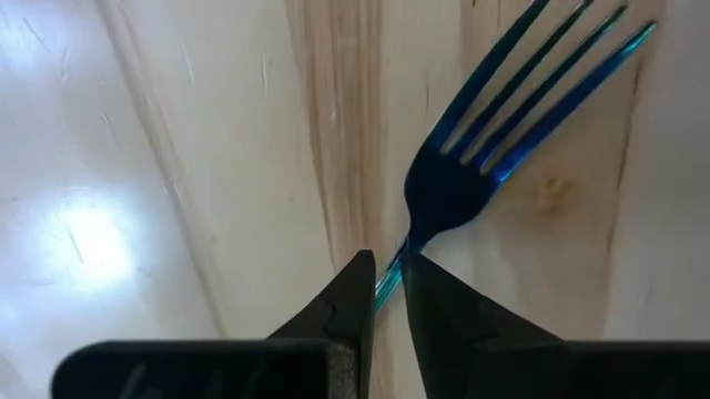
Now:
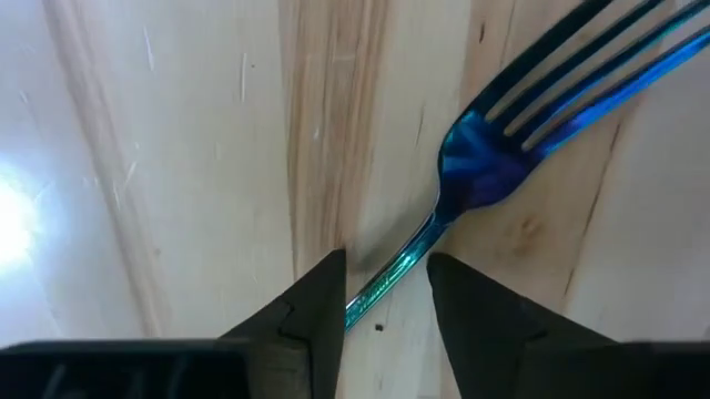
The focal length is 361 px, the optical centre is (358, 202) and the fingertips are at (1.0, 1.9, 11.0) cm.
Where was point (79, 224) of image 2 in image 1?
[152, 220]
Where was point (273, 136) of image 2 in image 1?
[296, 124]
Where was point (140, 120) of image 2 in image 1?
[188, 124]
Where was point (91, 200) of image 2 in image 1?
[160, 198]
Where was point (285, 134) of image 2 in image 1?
[306, 120]
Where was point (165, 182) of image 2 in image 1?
[214, 175]
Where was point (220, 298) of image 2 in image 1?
[271, 277]
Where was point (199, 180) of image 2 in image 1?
[240, 170]
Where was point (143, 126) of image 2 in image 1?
[191, 129]
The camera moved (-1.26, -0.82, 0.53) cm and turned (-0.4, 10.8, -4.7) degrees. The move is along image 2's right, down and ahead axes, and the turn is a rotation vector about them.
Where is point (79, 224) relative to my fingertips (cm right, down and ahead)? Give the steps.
Match in image 1: (152, 220)
Lens distortion: small
Corrected for the turn = (152, 220) rotated by (0.4, -10.8, 4.7) degrees = (49, 197)
Shift in x = 49 - 79 = -30 px
Pixels from centre = 49 - 358 = -309 px
Depth = (focal length · move right - pixels from centre · move ahead) / shift = (361 · (-1.26) - (-309) · 0.53) / (-30) = (-454.86 - (-163.77)) / (-30) = -291.09 / (-30) = 9.7 cm
Right of the camera = (x - centre x) · depth / focal length = (79 - 358) · 9.7 / 361 = -7.5 cm
Down from the camera = (y - centre y) · depth / focal length = (224 - 202) · 9.7 / 361 = 0.6 cm
From the fingertips = (right, down, depth) - fingertips = (-7.5, 0.6, 9.7) - (1.0, 1.9, 11.0) = (-8.5, -1.3, -1.3) cm
Between the fingers? no
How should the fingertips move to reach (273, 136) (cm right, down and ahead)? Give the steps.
Match in image 1: (296, 124)
Lens distortion: small
Corrected for the turn = (296, 124) rotated by (0.4, -10.8, 4.7) degrees = (230, 109)
Shift in x = 230 - 273 = -43 px
Pixels from centre = 230 - 358 = -128 px
Depth = (focal length · move right - pixels from centre · move ahead) / shift = (361 · (-1.26) - (-128) · 0.53) / (-43) = (-454.86 - (-67.84)) / (-43) = -387.02 / (-43) = 9.0 cm
Right of the camera = (x - centre x) · depth / focal length = (273 - 358) · 9.0 / 361 = -2.1 cm
Down from the camera = (y - centre y) · depth / focal length = (136 - 202) · 9.0 / 361 = -1.6 cm
From the fingertips = (right, down, depth) - fingertips = (-2.1, -1.6, 9.0) - (1.0, 1.9, 11.0) = (-3.1, -3.5, -2.0) cm
Between the fingers? no
